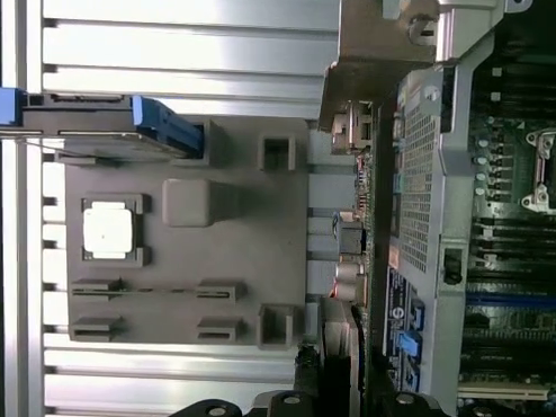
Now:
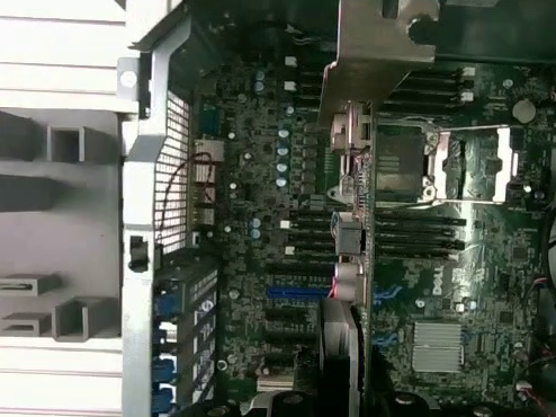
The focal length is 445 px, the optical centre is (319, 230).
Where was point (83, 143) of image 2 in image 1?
[294, 152]
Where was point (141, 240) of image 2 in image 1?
[458, 253]
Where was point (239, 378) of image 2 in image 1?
hidden
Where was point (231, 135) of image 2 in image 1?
hidden
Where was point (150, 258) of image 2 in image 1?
[463, 271]
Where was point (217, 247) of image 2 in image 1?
hidden
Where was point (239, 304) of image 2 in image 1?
hidden
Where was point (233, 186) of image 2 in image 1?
hidden
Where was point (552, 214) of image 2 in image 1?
out of view
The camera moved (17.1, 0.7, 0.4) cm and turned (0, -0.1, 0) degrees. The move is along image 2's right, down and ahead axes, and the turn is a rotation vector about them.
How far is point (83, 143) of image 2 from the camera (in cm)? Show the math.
Same point in image 1: (294, 152)
Lens distortion: small
With the camera's turn undone = (294, 152) rotated by (0, 0.1, 0) degrees = (295, 152)
Shift in x = 295 - 83 = 212 px
Pixels from centre = 295 - 319 = -24 px
Depth = (focal length · move right - pixels from centre · move ahead) / shift = (445 · 17.1 - (-24) · 0.4) / 212 = (7609.5 - (-9.6)) / 212 = 7619.1 / 212 = 35.9 cm
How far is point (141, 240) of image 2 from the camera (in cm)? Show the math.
Same point in image 1: (458, 253)
Lens distortion: small
With the camera's turn undone = (458, 253) rotated by (0, 0.1, 0) degrees = (459, 253)
Shift in x = 459 - 141 = 318 px
Pixels from centre = 459 - 319 = 140 px
Depth = (focal length · move right - pixels from centre · move ahead) / shift = (445 · 17.1 - 140 · 0.4) / 318 = (7609.5 - 56) / 318 = 7553.5 / 318 = 23.8 cm
